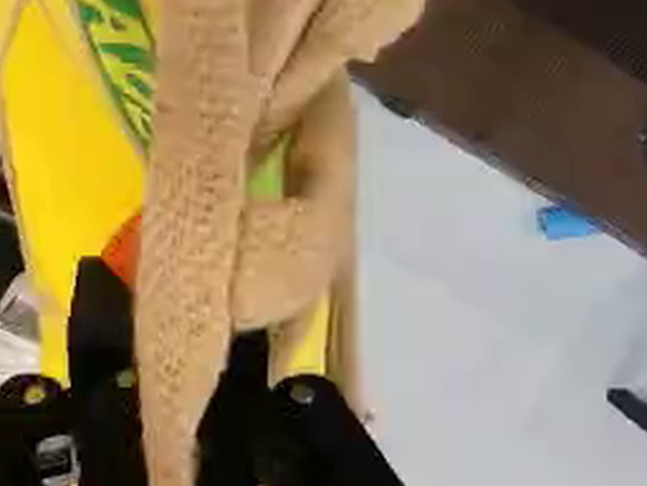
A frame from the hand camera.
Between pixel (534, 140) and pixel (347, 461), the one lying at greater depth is pixel (534, 140).
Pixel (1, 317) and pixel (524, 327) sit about 109 cm from each other.
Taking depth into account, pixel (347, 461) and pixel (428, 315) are 126 cm apart.
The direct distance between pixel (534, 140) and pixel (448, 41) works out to 11 cm.
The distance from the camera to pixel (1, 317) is 60 cm.
